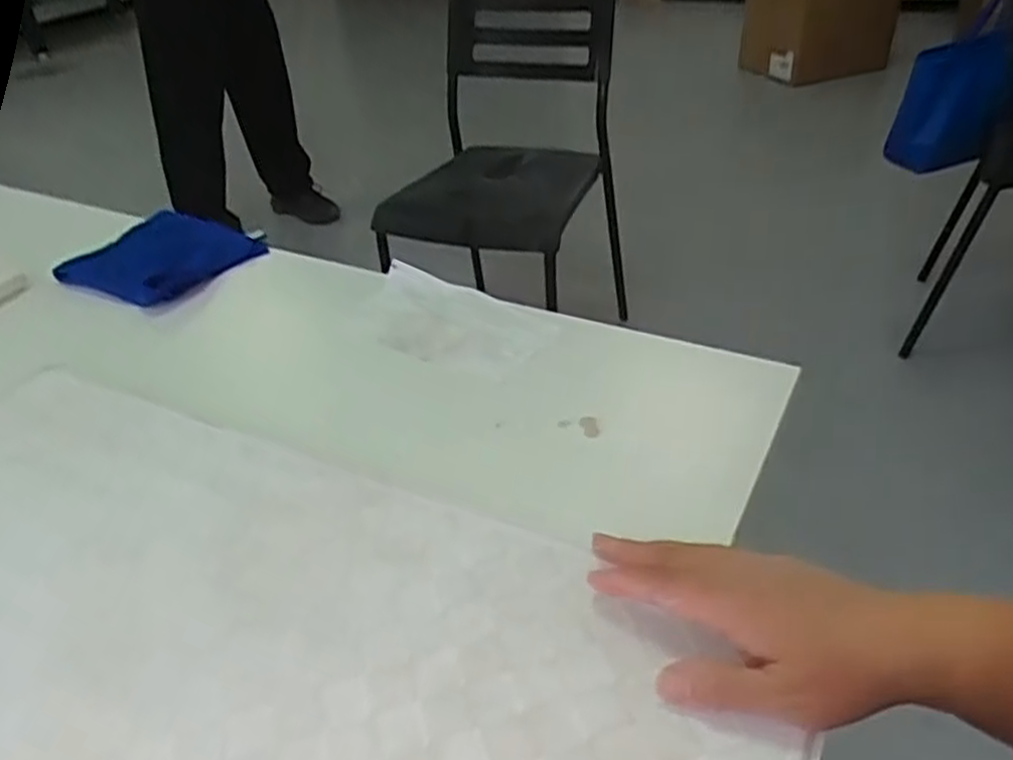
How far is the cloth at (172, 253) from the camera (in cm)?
76.9
